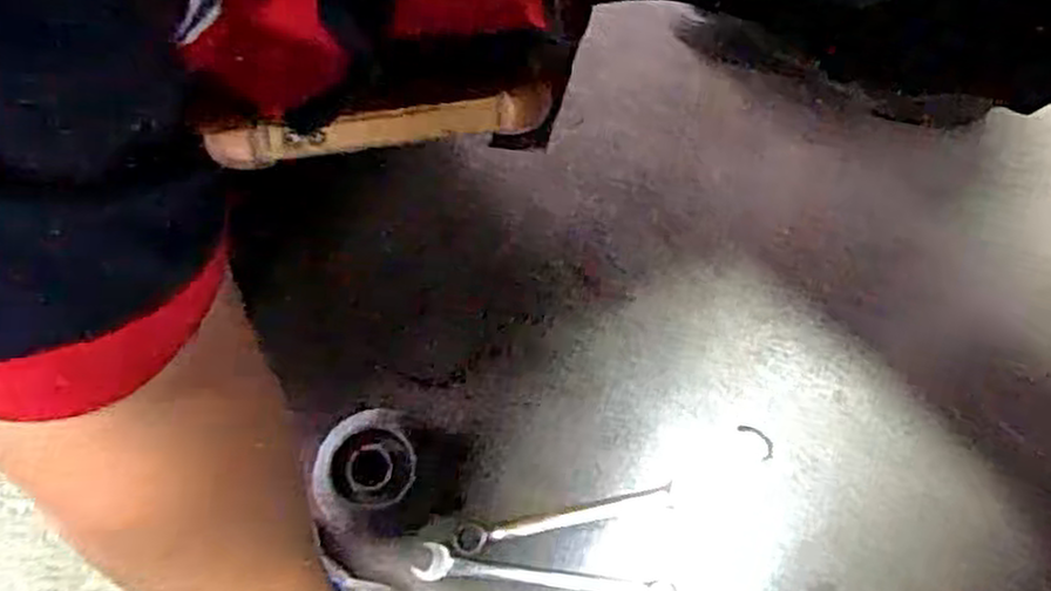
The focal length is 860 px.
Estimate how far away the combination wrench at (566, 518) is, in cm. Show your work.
Opposite edges: (451, 541), (670, 498)
Actual span across the line of sight ≈ 15.6 cm
Span in pixels = √((670 − 451)² + (541 − 498)²) = 223 px
Distance = focal length × actual span ÷ span in pixels = 860 × 15.6 ÷ 223 = 60.2 cm
